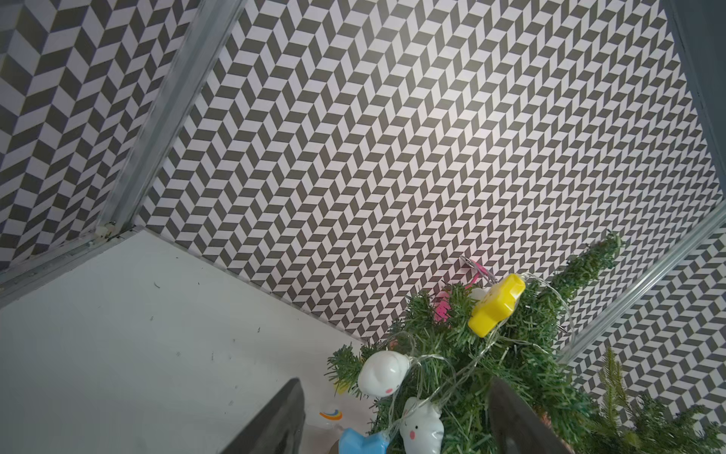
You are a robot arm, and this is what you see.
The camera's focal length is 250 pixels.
Prompt: Going 39 mm along the direction the fingers point: short of the yellow lamp at (496, 305) still?
a. Yes
b. No
Response: a

Prompt: For alignment with the yellow lamp at (496, 305), is a rightward move of the end effector required?
a. No
b. Yes
Response: b

Prompt: Give the along-axis distance from the fingertip plane to the white lamp at (383, 374).
a. 62 mm
b. 28 mm
Response: a

Prompt: How far to the side of the end effector does the white lamp at (383, 374) lie (mm)?
Response: 9 mm to the right

